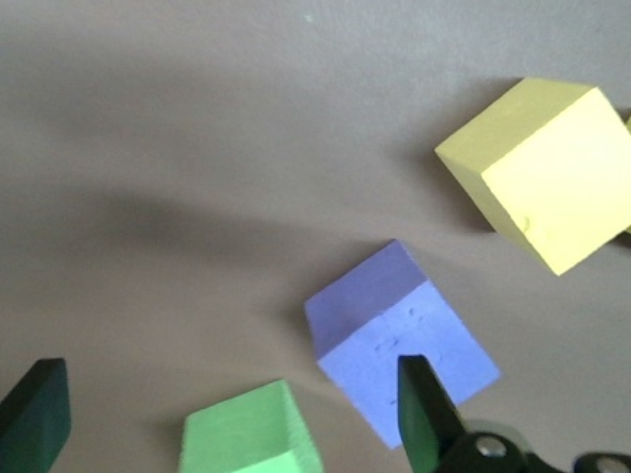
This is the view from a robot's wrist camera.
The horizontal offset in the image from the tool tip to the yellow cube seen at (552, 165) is five inches to the right.
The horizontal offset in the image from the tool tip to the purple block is two inches to the right.
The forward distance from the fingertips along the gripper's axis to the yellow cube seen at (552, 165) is three inches.
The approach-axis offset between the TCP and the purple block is three inches.
